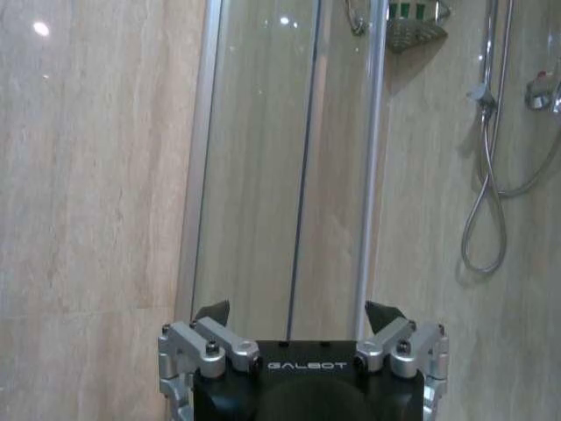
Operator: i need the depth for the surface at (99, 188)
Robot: 60.6cm
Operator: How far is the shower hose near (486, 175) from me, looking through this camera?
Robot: 95.8cm
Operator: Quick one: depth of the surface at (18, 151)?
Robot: 52.6cm
